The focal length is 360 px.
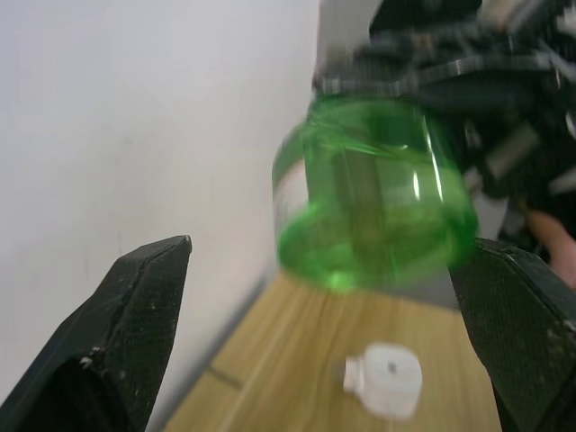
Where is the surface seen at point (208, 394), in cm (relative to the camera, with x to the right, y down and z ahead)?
(-8.0, 17.9, 35.5)

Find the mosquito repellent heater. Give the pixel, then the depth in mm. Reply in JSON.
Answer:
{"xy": [382, 382], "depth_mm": 336}

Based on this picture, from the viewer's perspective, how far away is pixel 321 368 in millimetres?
395

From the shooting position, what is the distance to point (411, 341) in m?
0.437

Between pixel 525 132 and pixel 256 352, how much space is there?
0.375 m

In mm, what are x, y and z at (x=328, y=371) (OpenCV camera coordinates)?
(46, 171, 392)

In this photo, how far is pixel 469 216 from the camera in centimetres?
8.4

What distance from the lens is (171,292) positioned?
0.084 m

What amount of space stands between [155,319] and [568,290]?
0.082 meters

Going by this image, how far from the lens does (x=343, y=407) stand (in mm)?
350

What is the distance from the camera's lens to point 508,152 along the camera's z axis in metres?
0.112

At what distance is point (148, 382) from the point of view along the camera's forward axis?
2.77 inches

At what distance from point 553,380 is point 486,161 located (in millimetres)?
75

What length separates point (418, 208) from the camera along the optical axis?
0.081 m

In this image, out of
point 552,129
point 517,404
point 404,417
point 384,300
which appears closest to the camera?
point 517,404

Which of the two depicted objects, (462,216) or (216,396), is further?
(216,396)

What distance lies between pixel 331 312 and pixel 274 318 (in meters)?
0.081
